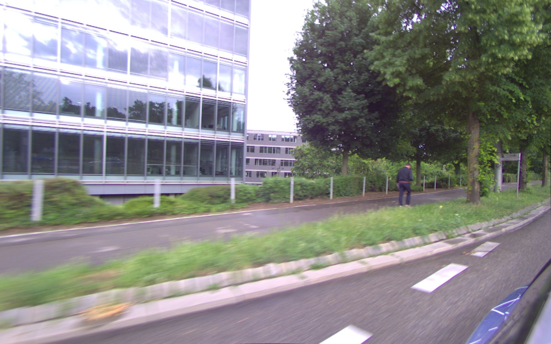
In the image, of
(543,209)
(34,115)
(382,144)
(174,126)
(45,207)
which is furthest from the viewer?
(174,126)

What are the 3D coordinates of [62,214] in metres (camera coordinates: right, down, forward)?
(-4.75, 1.01, 6.47)

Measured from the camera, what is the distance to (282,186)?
1076 centimetres

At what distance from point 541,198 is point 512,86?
8.15 meters

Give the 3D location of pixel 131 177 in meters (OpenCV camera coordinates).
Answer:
(-11.00, 0.64, 22.33)

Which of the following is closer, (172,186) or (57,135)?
(57,135)

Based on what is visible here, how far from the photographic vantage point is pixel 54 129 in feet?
64.9

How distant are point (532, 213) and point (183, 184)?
2195 cm

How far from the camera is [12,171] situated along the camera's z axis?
1866 centimetres

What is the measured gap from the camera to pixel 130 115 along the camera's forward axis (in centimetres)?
2201

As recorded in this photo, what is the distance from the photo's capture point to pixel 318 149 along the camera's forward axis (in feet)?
52.3

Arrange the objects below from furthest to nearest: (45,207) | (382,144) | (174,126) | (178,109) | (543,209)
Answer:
(178,109)
(174,126)
(382,144)
(543,209)
(45,207)

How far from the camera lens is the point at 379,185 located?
16.3m

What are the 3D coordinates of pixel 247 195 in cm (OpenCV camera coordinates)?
(-86, 90, 1007)

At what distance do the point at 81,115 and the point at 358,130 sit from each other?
1909 cm

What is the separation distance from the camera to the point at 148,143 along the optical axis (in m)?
28.0

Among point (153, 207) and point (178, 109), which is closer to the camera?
point (153, 207)

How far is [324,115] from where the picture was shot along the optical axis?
14213mm

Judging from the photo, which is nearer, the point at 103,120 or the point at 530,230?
the point at 530,230

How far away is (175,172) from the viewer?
2454 centimetres

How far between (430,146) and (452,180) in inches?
165

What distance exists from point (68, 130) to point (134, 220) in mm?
17389

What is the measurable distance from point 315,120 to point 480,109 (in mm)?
6975
